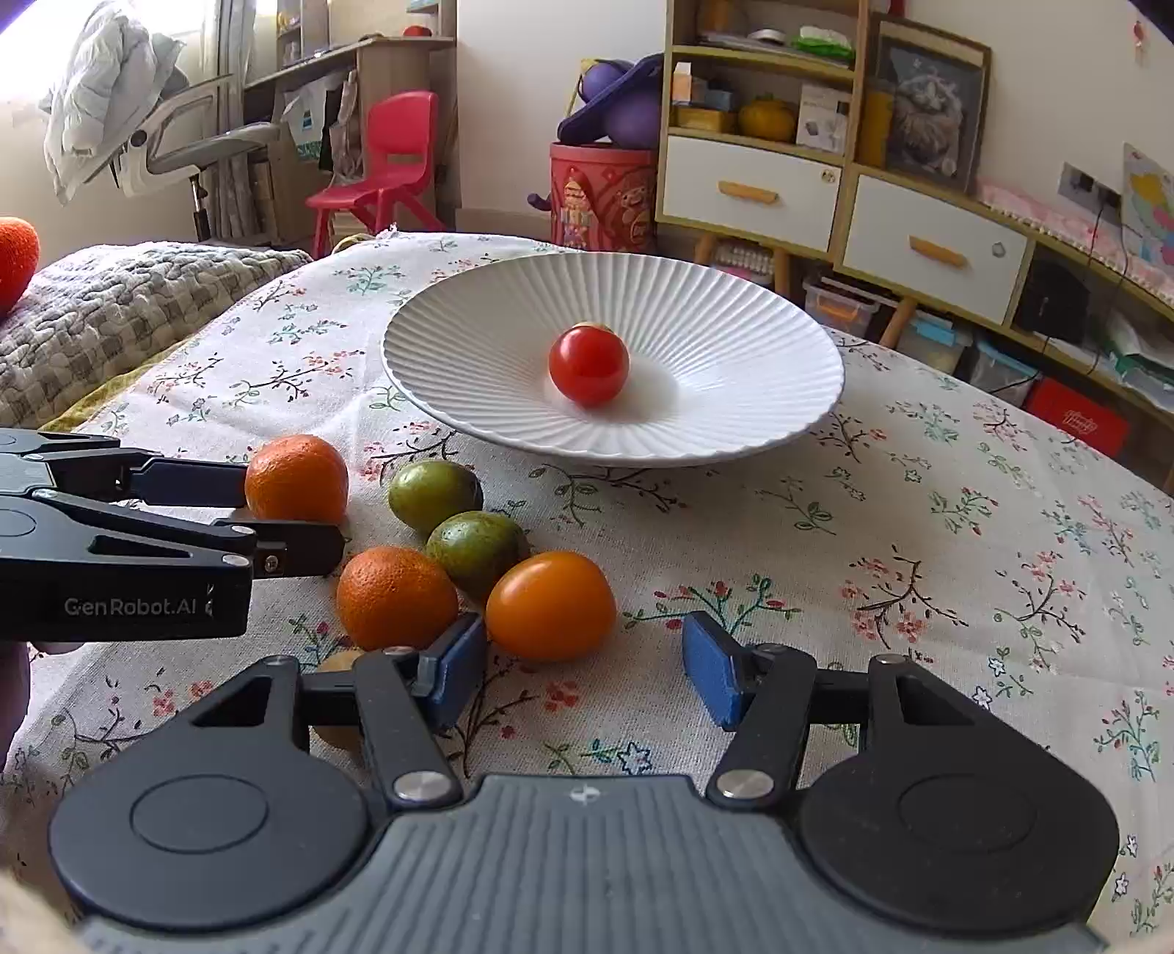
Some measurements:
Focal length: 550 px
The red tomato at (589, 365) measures 3.7 cm across.
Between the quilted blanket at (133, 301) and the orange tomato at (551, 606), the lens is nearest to the orange tomato.
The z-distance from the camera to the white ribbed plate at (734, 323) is 27.8 cm.
